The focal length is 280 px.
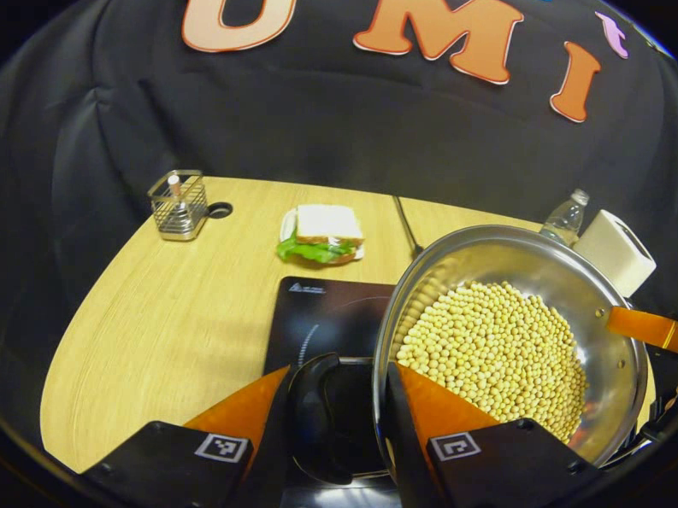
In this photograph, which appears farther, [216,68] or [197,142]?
[197,142]

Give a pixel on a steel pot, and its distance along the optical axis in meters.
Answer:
[515, 238], 0.206 meters

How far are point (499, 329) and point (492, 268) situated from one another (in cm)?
6.3

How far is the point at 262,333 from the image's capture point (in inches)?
11.69

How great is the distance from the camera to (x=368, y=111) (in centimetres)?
46.3

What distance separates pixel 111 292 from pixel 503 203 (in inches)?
33.56

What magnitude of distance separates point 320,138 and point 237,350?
18.39 inches

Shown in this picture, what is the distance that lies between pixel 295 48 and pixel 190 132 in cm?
31.1

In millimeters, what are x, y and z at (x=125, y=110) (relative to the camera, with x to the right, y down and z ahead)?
(-514, -390, 414)

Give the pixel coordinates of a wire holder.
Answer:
(179, 205)

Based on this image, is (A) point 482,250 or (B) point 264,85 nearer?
(A) point 482,250

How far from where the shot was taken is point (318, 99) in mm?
447

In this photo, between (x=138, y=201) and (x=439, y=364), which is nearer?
(x=439, y=364)

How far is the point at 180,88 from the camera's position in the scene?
1.308 ft

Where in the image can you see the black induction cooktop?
(327, 318)

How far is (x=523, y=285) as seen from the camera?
0.733 ft

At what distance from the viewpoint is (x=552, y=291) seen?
0.21 m

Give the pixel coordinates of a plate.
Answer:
[287, 227]

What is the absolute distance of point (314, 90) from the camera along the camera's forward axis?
430mm

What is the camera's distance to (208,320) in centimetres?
29.5

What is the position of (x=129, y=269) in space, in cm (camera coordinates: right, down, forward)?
(-31.6, 2.9, 32.5)
